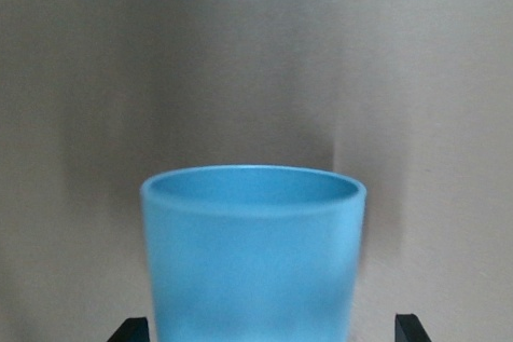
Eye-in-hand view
Image-frame vertical shift to point the jaws at the cup at (253, 269): Up.
camera-to-cup at (253, 269) distance: 118 mm.
the cup at (253, 269) lateral offset from the gripper axis: Left: 3 mm.
